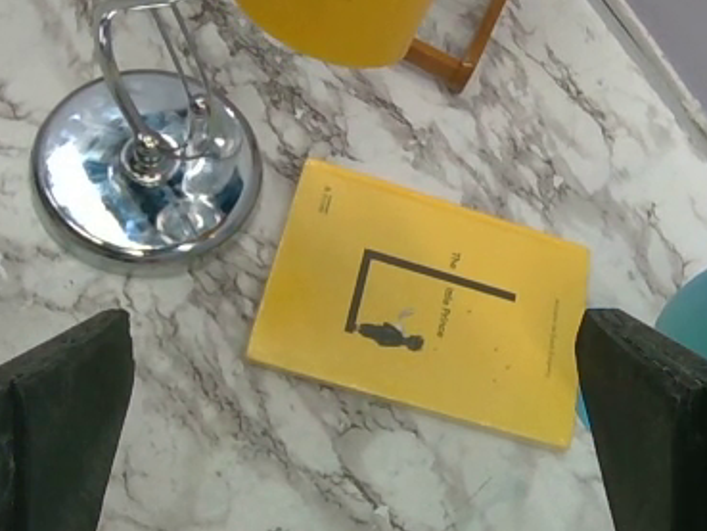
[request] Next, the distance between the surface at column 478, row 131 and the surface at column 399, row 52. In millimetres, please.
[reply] They're about 271 mm apart.
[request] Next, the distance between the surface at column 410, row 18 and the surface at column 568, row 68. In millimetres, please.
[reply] They're about 363 mm apart.
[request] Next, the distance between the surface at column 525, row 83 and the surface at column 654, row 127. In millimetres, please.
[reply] They're about 119 mm apart.
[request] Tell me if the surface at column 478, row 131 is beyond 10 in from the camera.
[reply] Yes
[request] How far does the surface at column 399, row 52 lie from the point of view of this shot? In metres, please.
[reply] Its depth is about 0.321 m.
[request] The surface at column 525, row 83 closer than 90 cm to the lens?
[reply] Yes
